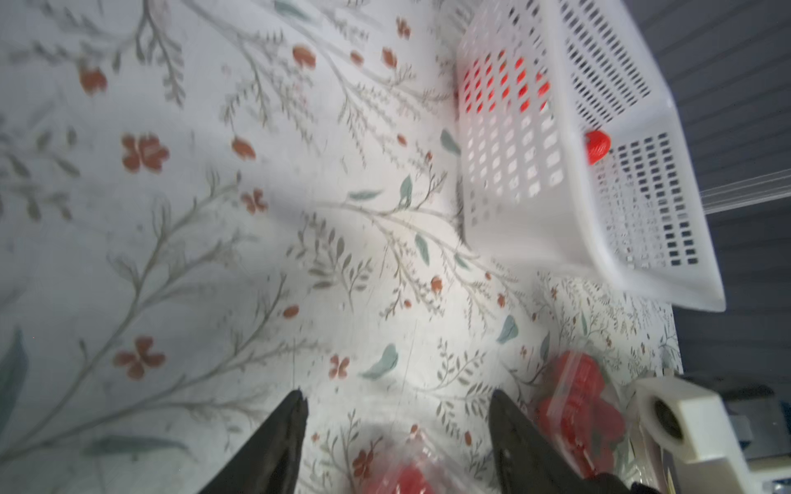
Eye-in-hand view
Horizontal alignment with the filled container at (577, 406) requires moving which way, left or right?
right
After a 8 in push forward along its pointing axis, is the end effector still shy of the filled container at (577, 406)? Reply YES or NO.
NO
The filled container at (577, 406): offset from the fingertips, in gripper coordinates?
right: 5.6 in, then down: 4.5 in, then forward: 3.1 in
